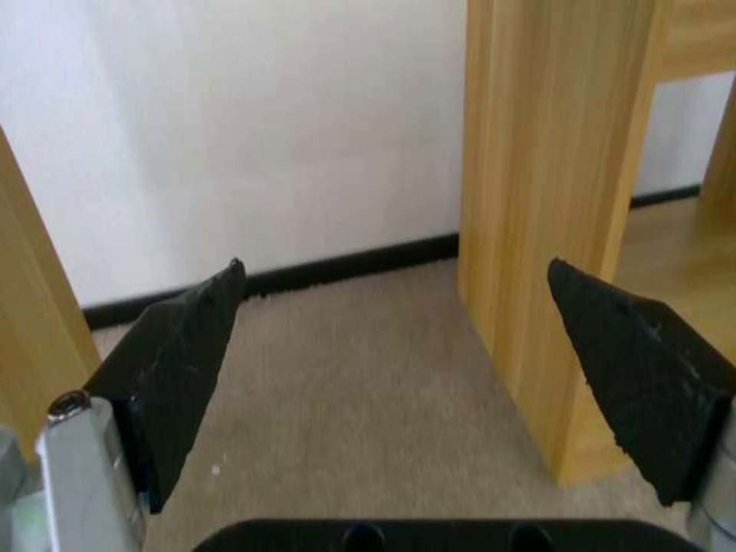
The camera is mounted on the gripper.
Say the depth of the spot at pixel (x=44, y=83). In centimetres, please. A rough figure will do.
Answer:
64 centimetres.
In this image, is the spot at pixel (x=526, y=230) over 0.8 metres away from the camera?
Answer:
no
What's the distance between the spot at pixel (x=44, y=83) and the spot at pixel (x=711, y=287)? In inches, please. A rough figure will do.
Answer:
Approximately 46 inches.
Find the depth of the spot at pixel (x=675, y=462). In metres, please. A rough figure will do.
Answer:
The depth is 0.08 metres.
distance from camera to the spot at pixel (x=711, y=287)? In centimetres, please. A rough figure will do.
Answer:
Looks like 60 centimetres.
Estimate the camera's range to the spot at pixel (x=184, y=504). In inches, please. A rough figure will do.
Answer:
I'd estimate 20 inches.
